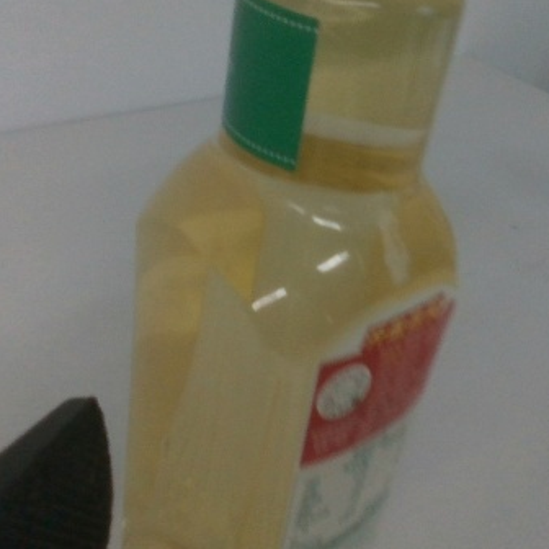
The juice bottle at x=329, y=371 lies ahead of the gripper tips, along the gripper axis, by 19 millimeters.
